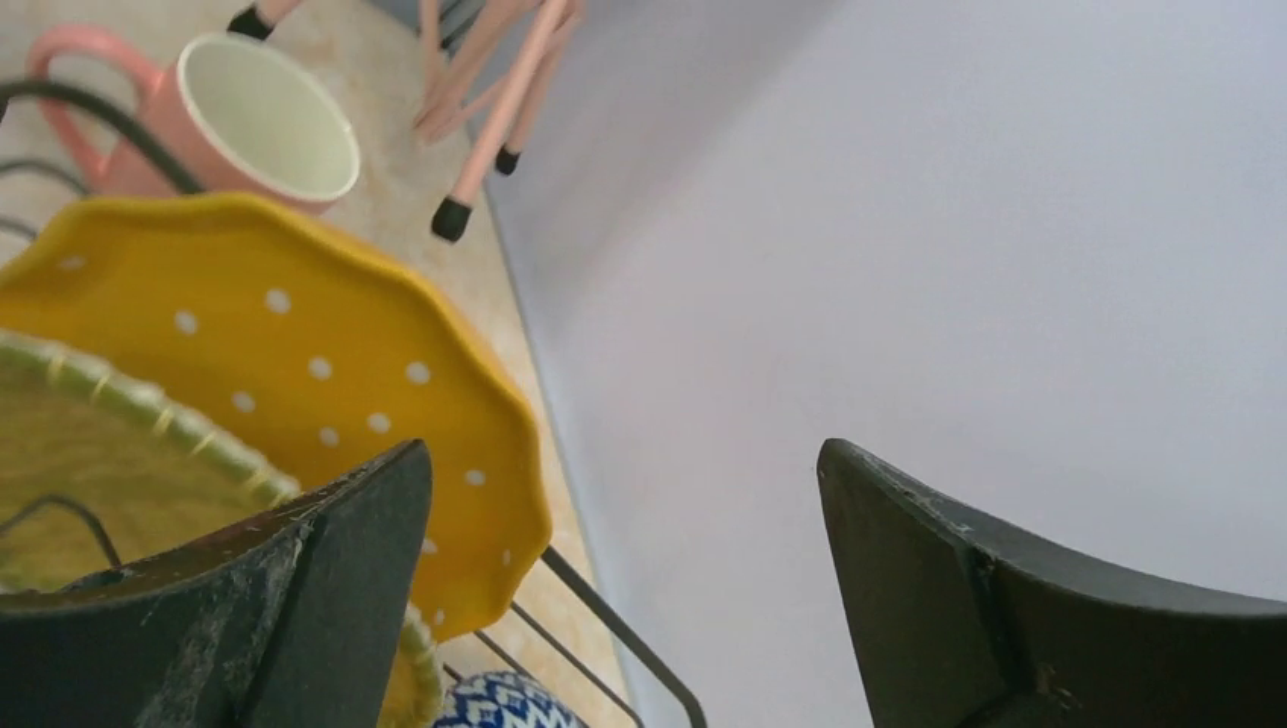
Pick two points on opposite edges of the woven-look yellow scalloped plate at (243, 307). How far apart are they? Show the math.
Actual size ~ 17.1 cm
Opposite edges: (74, 203), (545, 543)
Size in the image = sqrt((545 - 74)**2 + (543 - 203)**2) = 581 px
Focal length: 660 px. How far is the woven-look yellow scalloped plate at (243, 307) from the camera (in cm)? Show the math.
Depth = focal length * actual size / size in the image = 660 * 17.1 / 581 = 19.4 cm
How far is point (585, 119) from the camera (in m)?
0.61
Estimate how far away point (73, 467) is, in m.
0.17
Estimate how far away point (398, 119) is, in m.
0.54
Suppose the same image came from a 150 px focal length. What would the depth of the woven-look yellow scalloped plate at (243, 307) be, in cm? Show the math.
Depth = focal length * actual size / size in the image = 150 * 17.1 / 581 = 4.4 cm
